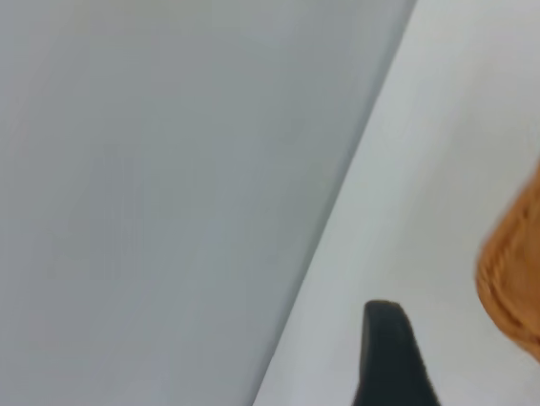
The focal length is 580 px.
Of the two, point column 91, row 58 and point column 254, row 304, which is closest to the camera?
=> point column 91, row 58
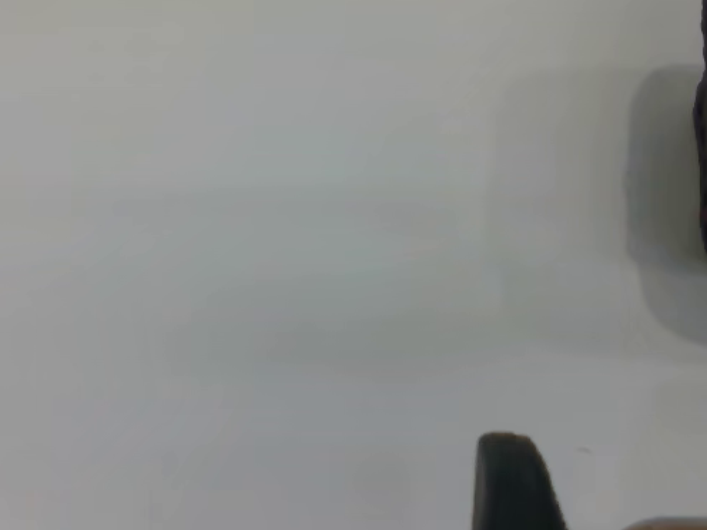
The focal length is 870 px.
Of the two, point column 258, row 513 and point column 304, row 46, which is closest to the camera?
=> point column 258, row 513
